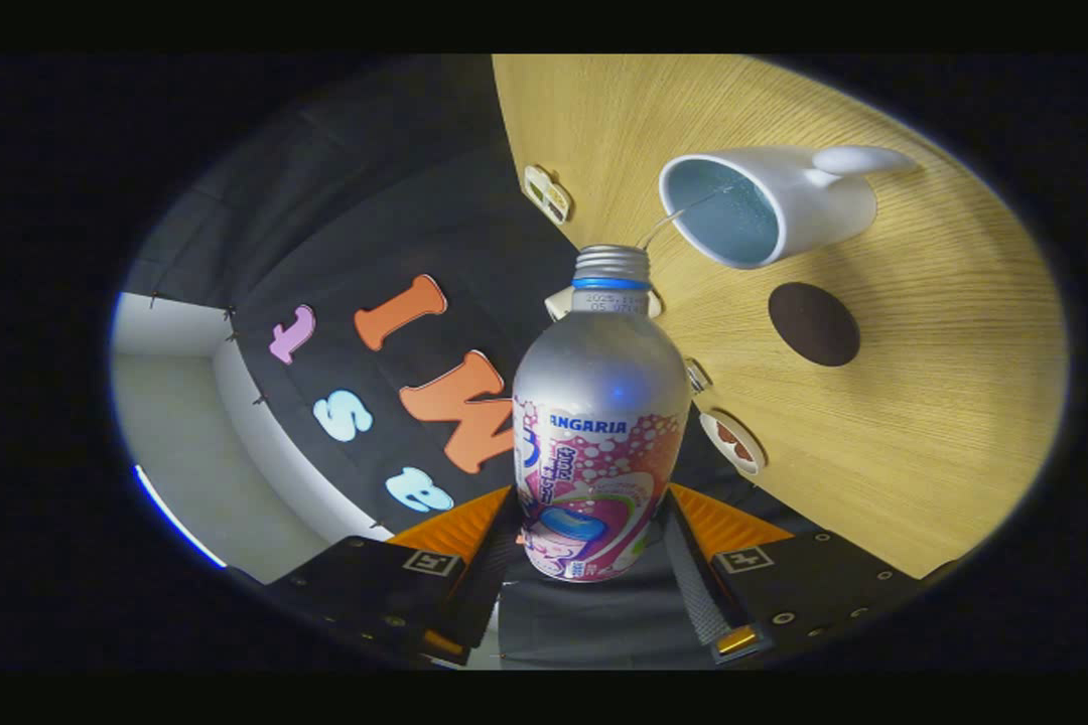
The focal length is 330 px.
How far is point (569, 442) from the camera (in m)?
0.099
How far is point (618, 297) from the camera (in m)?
0.105
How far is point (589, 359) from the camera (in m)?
0.097
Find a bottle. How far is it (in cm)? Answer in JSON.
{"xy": [598, 386], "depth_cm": 9.4}
